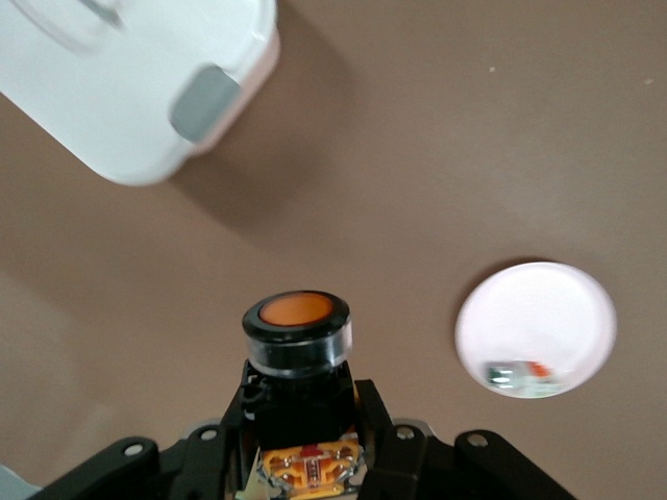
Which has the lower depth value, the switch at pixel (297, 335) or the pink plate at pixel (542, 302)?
switch
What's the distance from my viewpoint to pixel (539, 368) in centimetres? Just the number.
51.9
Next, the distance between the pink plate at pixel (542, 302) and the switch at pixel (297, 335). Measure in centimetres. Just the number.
47.4
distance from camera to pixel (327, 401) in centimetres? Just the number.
12.3
